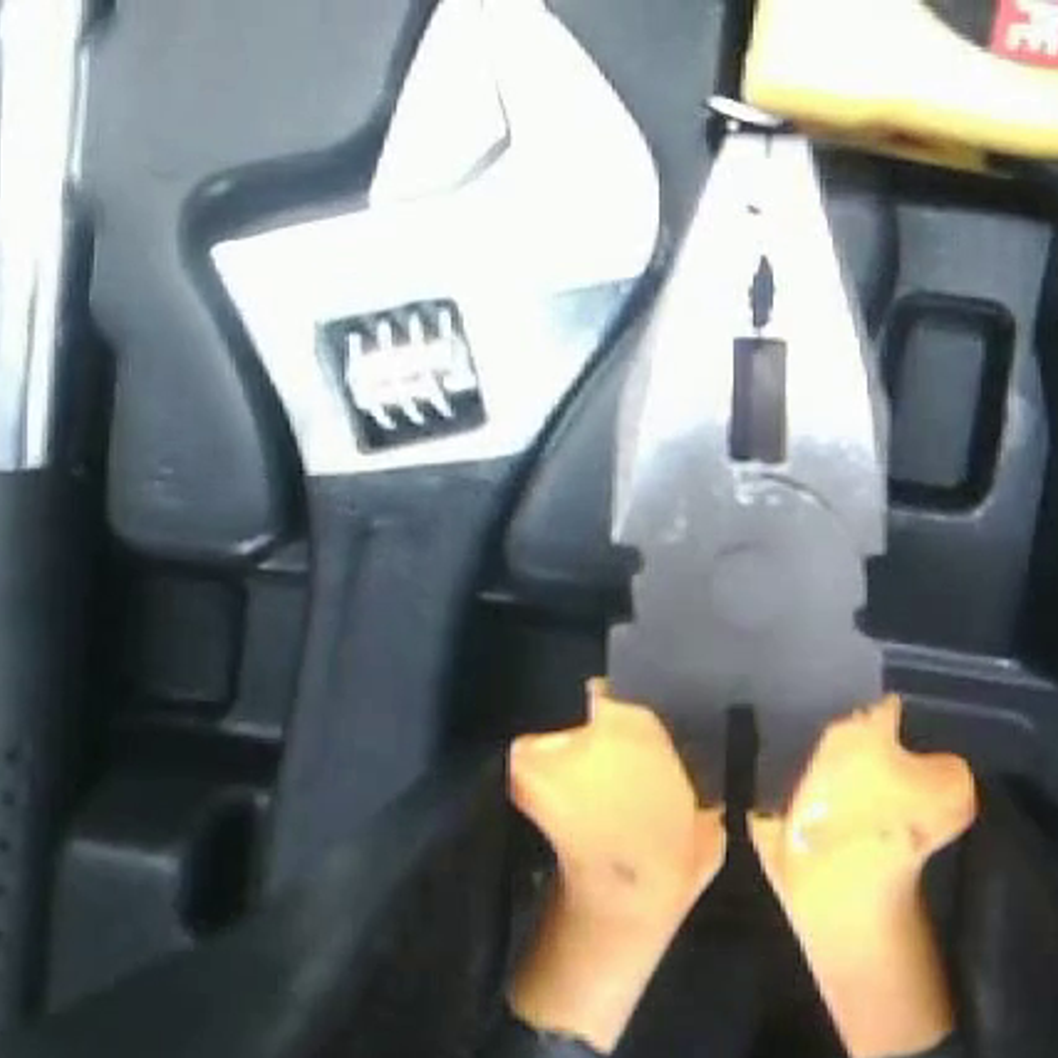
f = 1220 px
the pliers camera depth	11 centimeters
